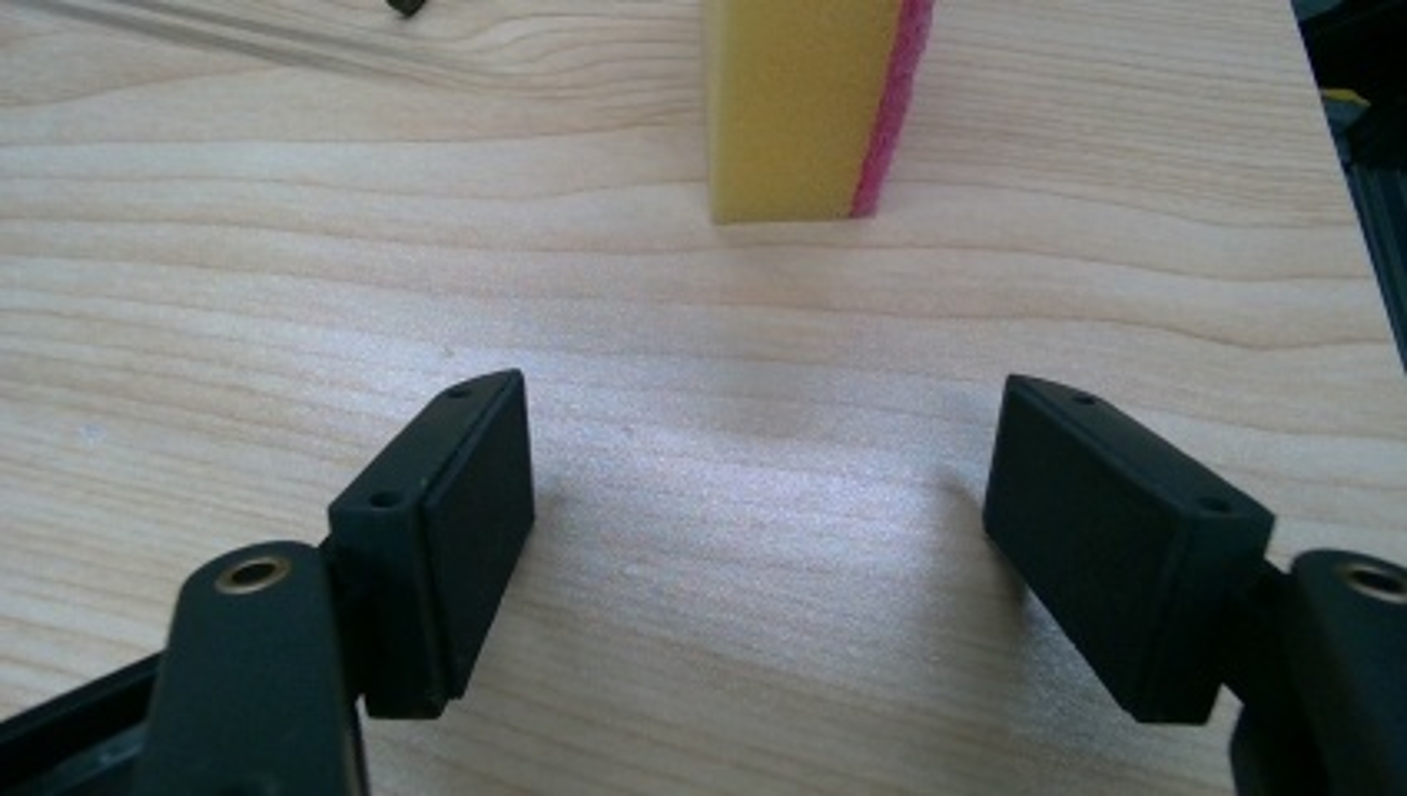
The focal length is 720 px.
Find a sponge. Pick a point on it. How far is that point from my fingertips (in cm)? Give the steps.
Where the fingertips would meet: at (759, 439), depth ≈ 11.2 cm
Sponge: at (814, 58), depth ≈ 10.1 cm
Ahead = object depth − fingertip depth = 10.1 − 11.2 = -1.1 cm
Right of the fingertips ≈ 0.7 cm
Down from the fingertips ≈ -5.4 cm
Total distance = √(ahead² + right² + down²) = √((-1.1)² + 0.7² + (-5.4)²) = 5.6 cm
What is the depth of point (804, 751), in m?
0.093
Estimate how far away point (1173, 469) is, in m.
0.069
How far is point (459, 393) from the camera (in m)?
0.088
